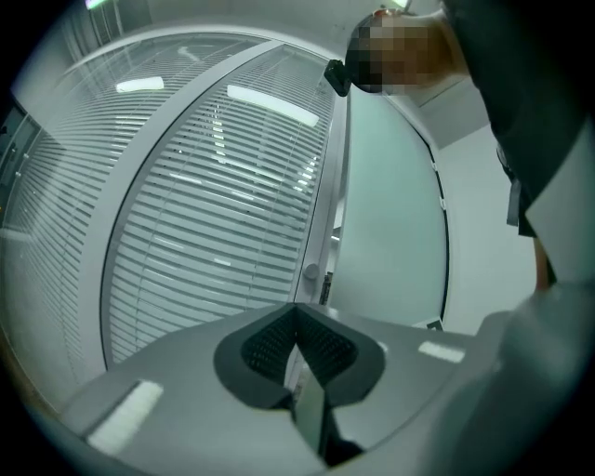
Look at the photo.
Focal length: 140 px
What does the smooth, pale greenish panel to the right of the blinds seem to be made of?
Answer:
Frosted or tinted glass
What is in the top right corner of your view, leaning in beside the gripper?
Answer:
Person
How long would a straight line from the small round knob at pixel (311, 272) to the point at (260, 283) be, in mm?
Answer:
100
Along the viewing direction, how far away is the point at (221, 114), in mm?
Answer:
260
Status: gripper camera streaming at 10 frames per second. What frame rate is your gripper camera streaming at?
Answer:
My gripper camera is streaming at 10 frames per second.
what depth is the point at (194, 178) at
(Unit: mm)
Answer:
228
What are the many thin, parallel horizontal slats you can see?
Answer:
Window blinds
